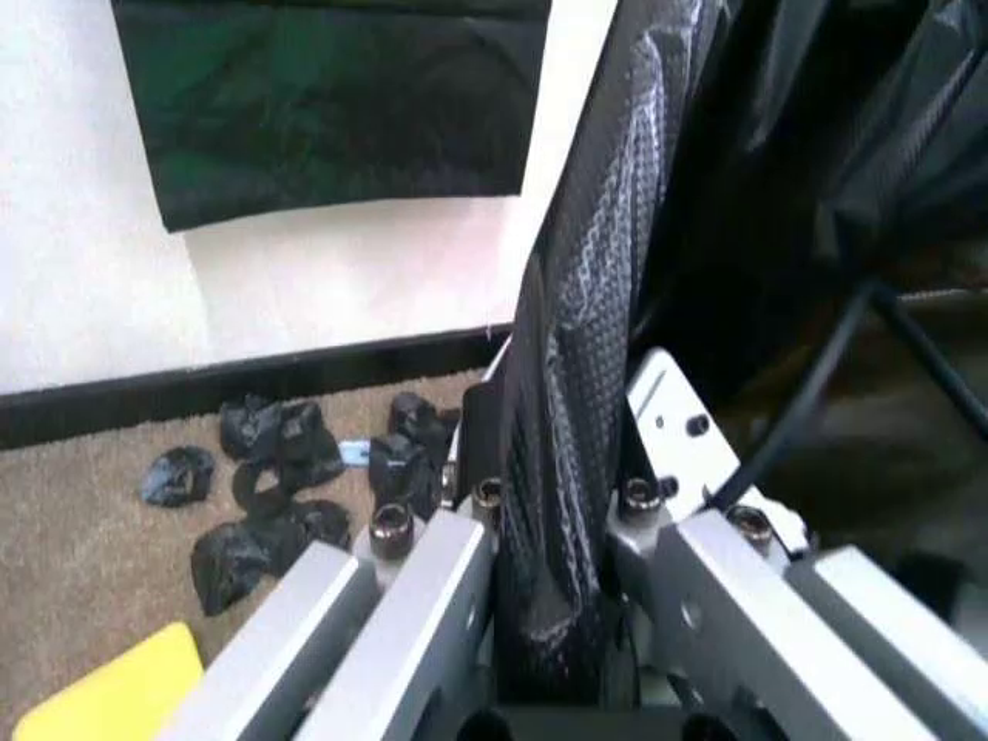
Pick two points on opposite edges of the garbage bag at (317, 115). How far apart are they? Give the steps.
Actual size ≈ 29.4 cm
Endpoints: (138, 115), (533, 115)
Size in pixels = 533 − 138 = 395 px
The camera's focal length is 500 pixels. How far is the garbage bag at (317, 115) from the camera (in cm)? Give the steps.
Distance from the camera = focal length × actual size ÷ size in pixels = 500 × 29.4 ÷ 395 = 37.2 cm
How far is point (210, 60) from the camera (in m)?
0.320
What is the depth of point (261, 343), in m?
0.517
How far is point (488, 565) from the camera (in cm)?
9.3
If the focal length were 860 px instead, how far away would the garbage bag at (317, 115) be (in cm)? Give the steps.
Distance from the camera = focal length × actual size ÷ size in pixels = 860 × 29.4 ÷ 395 = 64.0 cm
